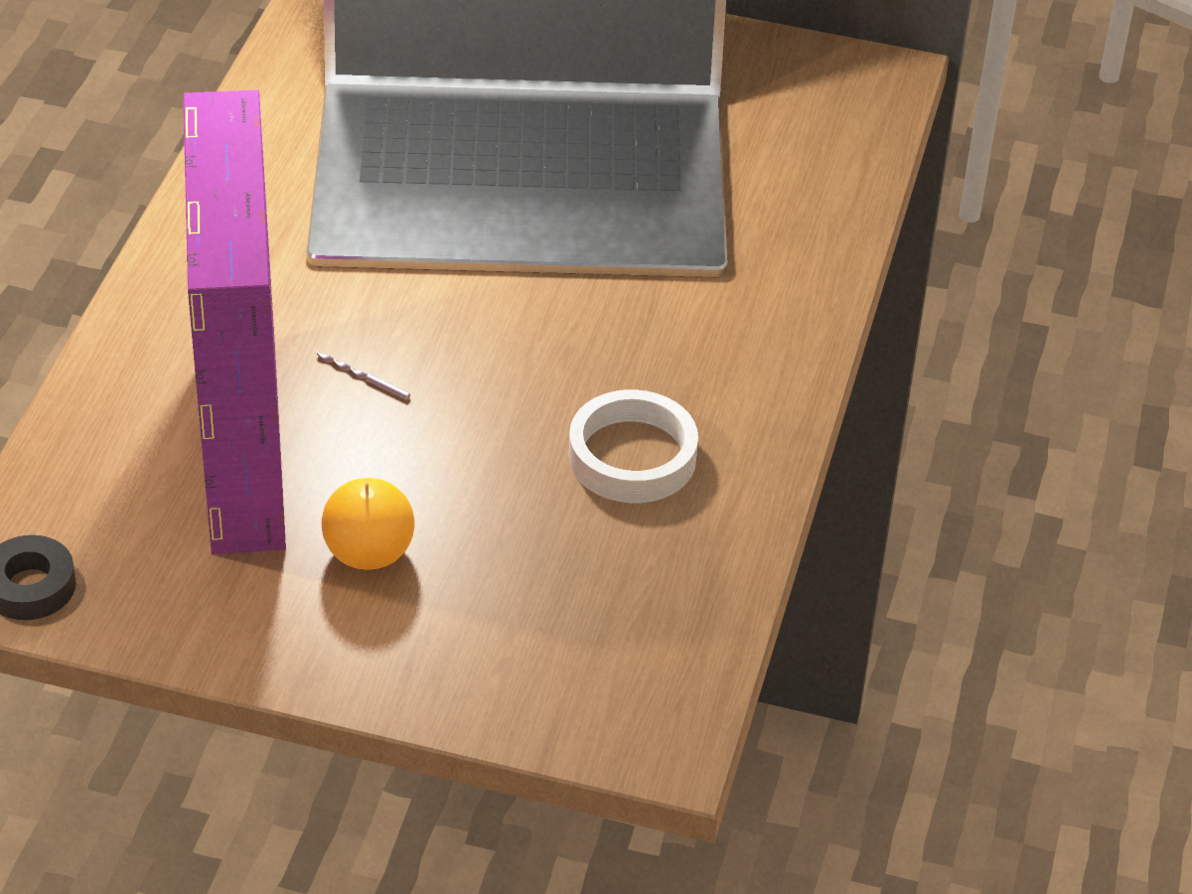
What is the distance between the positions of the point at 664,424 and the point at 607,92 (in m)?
0.397

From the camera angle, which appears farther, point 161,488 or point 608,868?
point 608,868

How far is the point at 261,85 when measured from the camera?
245.4 cm

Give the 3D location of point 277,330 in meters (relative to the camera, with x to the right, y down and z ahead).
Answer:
(-0.249, -0.091, 2.238)

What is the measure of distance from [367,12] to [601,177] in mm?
246

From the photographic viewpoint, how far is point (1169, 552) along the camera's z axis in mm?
3367

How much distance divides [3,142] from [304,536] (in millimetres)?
1894

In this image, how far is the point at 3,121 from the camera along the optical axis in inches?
151.78

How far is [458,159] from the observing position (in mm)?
2373

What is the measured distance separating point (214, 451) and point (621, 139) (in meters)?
0.560

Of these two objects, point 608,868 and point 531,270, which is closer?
point 531,270

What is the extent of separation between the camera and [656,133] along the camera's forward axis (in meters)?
2.407

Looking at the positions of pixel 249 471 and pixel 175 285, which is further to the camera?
pixel 175 285

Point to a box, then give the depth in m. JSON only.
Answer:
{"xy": [232, 320], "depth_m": 1.910}

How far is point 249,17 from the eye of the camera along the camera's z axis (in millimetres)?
4037

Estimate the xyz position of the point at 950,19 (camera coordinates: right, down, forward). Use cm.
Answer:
(30.8, -37.2, 248.9)

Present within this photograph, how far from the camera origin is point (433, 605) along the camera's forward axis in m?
2.042

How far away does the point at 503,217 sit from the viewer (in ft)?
7.627
